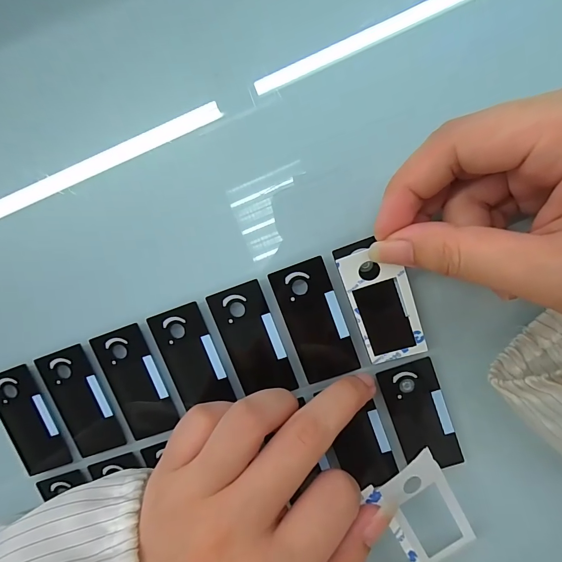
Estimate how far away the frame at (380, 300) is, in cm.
16.3
